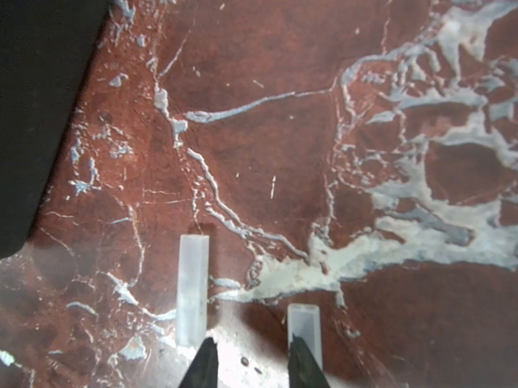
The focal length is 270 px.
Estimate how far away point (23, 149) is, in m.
0.11
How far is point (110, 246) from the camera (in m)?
0.13
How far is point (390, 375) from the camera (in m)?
0.10
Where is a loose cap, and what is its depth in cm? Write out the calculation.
Location: (192, 290)
Opposite edges: (176, 290), (207, 291)
Apparent size = √((207 - 176)² + (291 - 290)²) = 31 px
Actual size ≈ 1.2 cm
Depth = focal length · actual size / apparent size = 270 · 1.2 / 31 = 10.5 cm
